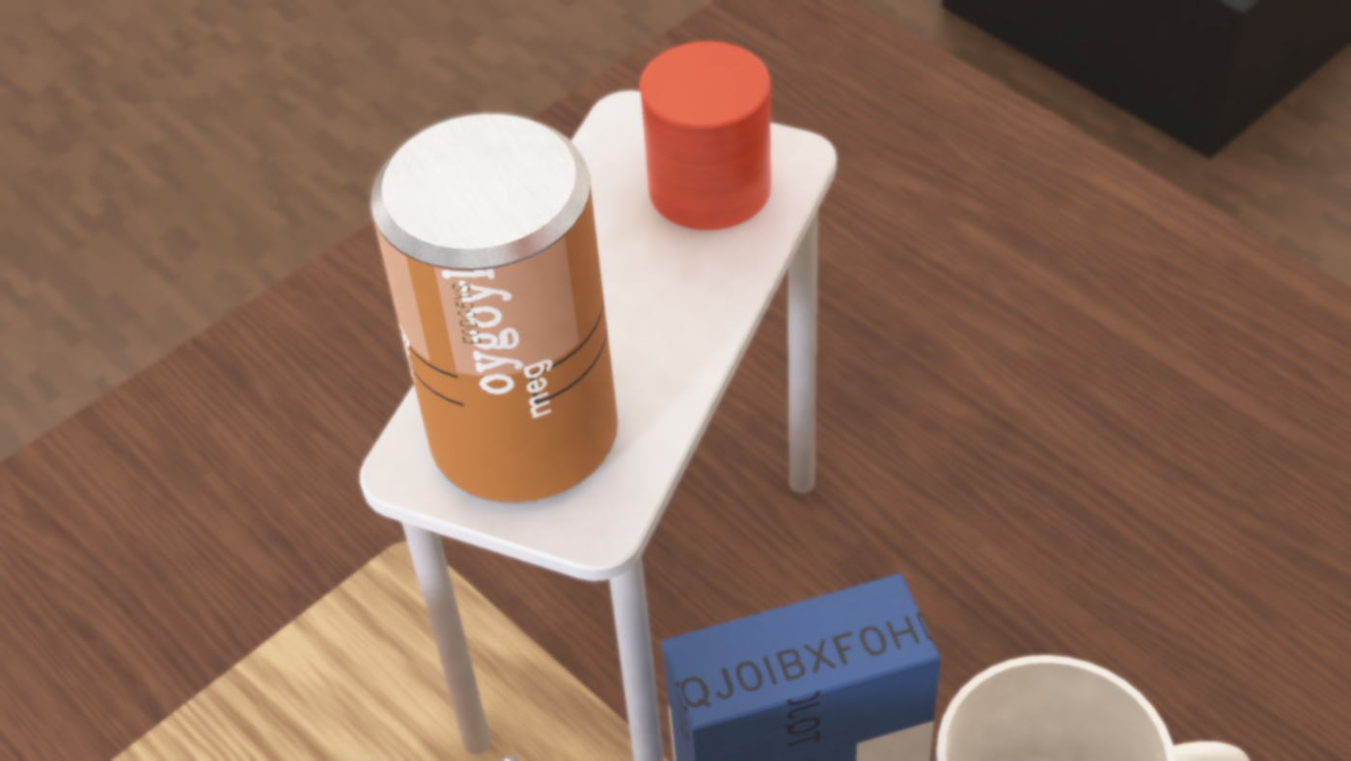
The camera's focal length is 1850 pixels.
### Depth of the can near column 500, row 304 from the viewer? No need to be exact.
547 mm

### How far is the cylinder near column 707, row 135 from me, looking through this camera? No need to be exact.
668 mm

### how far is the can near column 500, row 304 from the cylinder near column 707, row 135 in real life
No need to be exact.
152 mm

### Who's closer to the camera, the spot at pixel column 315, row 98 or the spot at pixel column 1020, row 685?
the spot at pixel column 1020, row 685

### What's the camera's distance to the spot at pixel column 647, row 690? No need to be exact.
694 mm

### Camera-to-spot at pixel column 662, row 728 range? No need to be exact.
798 mm

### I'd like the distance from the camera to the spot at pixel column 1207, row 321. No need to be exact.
933 mm

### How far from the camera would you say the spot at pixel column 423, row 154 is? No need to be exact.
561 mm

